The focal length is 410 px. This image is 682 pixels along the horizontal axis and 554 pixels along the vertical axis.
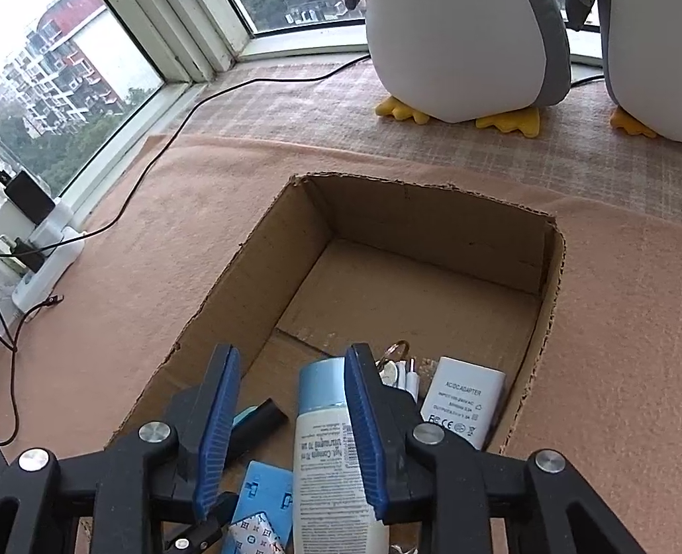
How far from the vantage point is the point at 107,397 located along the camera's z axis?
293mm

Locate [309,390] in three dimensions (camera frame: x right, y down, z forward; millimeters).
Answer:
(-16, 60, 210)

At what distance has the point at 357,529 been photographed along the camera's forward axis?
16.1 cm

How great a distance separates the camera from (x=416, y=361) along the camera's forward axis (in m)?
0.225

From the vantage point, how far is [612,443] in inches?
6.51

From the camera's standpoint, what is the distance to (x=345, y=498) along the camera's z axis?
0.170m

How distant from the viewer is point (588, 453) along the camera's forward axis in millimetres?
168

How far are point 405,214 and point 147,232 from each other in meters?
0.290

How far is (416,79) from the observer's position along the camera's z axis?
30.1cm

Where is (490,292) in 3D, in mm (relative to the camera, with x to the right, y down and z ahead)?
(89, 10, 231)

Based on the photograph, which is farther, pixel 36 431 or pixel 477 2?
pixel 36 431

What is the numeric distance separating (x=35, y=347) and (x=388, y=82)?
0.468m

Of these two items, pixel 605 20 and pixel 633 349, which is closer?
pixel 633 349

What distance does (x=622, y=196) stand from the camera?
0.235 meters

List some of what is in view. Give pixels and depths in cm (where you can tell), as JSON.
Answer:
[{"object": "white charger", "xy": [463, 401], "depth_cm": 18.0}, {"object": "white bottle", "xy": [337, 506], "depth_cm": 16.8}, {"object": "key ring", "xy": [396, 350]}]

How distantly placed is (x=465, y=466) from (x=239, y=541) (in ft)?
0.541

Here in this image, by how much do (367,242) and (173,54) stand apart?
0.483 metres

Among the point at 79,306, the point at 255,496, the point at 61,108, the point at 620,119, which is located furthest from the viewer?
the point at 61,108
